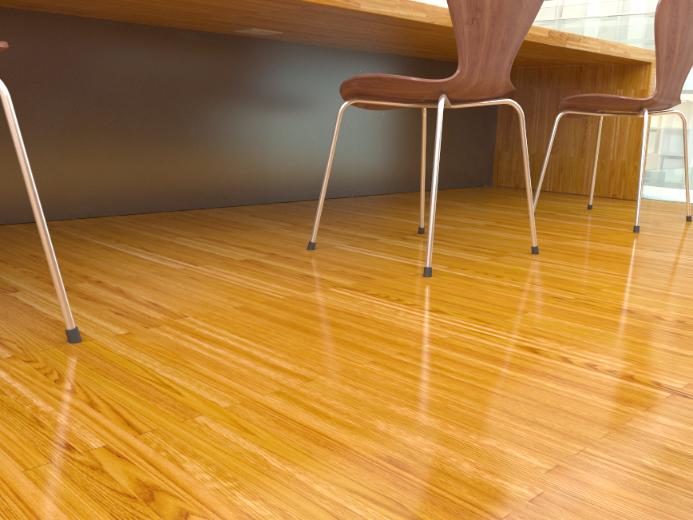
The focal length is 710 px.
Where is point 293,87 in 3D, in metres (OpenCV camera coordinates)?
(-0.19, -0.61, 2.52)

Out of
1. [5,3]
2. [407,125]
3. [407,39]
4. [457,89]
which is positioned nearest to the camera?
[457,89]

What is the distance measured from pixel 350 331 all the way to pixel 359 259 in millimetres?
547

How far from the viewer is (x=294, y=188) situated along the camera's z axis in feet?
8.52

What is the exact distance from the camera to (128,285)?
1295mm

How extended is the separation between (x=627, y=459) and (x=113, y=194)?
1779 millimetres

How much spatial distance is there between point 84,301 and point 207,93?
4.12 feet

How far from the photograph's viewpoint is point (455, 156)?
3229 mm

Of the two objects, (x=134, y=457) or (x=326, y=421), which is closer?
(x=134, y=457)

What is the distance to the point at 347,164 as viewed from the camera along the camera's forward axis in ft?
9.07

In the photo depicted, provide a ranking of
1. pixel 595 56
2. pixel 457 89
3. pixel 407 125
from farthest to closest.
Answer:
pixel 407 125 → pixel 595 56 → pixel 457 89

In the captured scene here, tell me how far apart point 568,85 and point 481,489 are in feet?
9.27

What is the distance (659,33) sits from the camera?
2026 mm

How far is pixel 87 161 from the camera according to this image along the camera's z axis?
2047 millimetres

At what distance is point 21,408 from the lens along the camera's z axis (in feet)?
2.47

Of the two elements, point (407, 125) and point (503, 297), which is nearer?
point (503, 297)

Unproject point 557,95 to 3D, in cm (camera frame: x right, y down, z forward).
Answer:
(94, -73, 316)

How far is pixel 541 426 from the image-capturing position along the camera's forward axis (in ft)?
2.43

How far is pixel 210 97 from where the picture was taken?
2.29 meters

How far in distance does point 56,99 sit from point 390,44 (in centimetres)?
111

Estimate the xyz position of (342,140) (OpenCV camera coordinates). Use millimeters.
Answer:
(-13, -459, 2728)

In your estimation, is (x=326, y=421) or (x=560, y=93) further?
(x=560, y=93)

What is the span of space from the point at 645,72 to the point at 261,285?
223 centimetres
